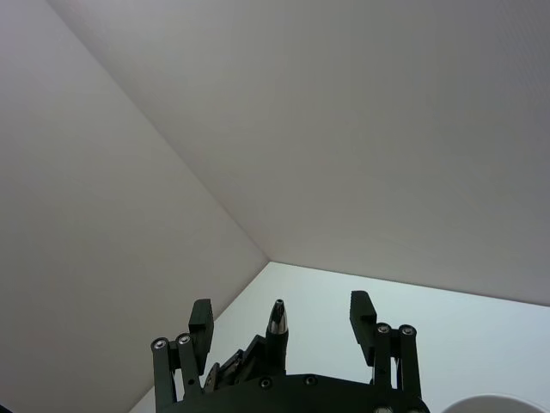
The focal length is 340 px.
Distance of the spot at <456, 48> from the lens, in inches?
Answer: Depth: 9.1 in.
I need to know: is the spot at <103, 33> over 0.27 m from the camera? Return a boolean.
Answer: True
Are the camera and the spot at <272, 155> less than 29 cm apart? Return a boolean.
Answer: False
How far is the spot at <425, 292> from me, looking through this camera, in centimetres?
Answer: Somewhere near 47.7 cm.
